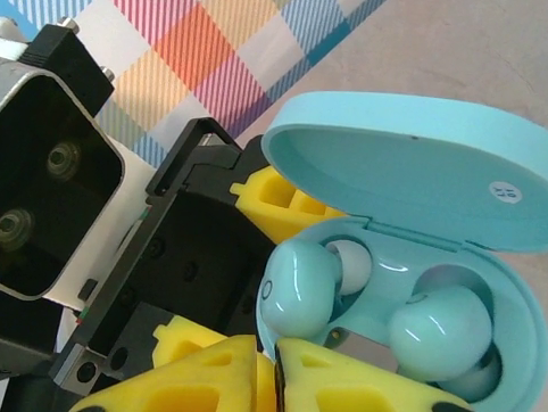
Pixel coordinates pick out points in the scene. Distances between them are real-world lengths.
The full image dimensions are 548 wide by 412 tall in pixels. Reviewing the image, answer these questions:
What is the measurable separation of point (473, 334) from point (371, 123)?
0.049 metres

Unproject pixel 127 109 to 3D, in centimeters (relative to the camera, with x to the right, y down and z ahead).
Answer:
(-20.3, -13.3, 60.8)

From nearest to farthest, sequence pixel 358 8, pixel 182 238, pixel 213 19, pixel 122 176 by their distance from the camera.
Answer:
pixel 122 176 → pixel 182 238 → pixel 213 19 → pixel 358 8

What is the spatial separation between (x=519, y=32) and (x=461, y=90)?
0.305 ft

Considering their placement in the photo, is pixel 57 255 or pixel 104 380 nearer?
pixel 57 255

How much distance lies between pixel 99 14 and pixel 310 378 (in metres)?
0.573

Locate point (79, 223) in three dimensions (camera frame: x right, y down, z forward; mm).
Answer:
(-48, 4, 110)

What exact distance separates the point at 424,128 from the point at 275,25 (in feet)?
2.100

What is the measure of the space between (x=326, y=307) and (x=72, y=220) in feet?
0.210

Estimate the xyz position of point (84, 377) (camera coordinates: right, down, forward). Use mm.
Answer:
(-54, 49, 127)

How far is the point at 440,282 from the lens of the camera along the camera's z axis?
3.93 inches

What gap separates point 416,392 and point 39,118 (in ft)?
0.279

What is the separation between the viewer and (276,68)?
0.691 meters

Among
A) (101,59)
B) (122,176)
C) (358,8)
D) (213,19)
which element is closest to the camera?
(122,176)

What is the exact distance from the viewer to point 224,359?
80 mm

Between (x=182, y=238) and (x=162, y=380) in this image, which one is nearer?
(x=162, y=380)

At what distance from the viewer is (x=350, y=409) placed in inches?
2.85

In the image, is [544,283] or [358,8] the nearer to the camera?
[544,283]

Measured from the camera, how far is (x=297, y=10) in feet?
2.157

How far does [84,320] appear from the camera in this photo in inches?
5.05

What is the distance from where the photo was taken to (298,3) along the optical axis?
2.143 feet

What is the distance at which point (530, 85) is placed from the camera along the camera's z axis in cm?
44.5

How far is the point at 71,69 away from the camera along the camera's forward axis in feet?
0.345
